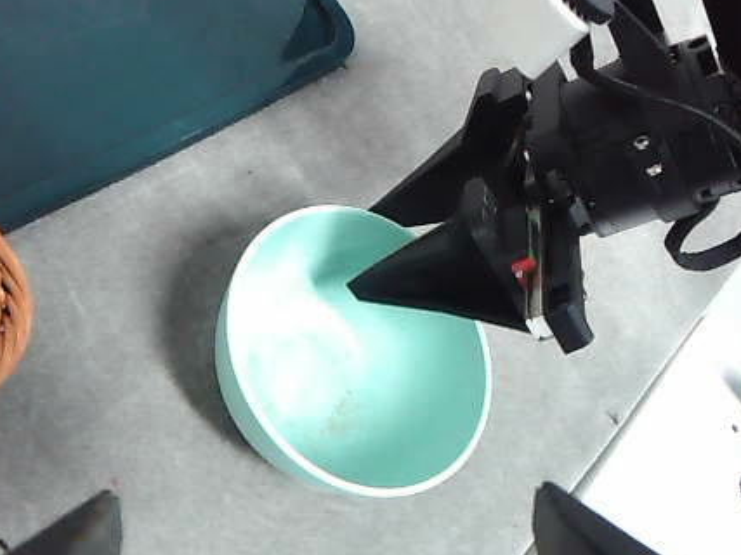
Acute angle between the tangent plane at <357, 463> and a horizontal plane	55 deg
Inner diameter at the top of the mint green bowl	116 mm
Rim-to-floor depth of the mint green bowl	51 mm
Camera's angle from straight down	41 deg
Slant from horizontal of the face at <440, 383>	64 deg
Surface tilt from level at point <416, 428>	57 deg
